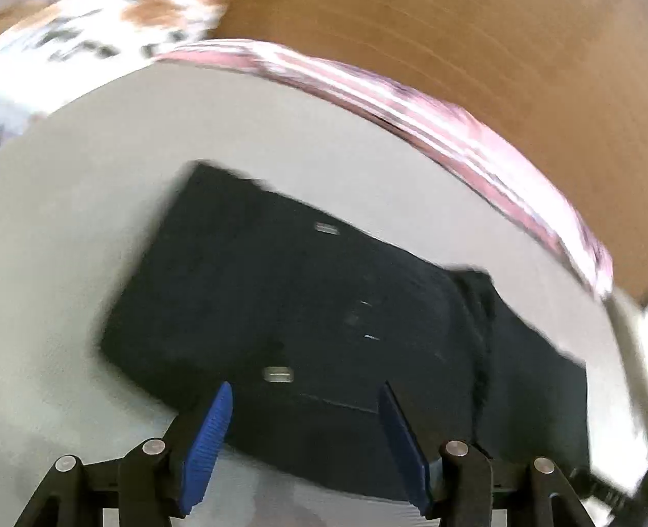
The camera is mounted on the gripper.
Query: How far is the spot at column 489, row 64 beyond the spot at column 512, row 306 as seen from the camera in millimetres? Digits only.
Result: 149
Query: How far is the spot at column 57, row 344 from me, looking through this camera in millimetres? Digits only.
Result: 125
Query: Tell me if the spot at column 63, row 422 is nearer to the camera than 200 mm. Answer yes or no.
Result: Yes.
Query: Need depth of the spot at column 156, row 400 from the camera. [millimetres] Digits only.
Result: 132
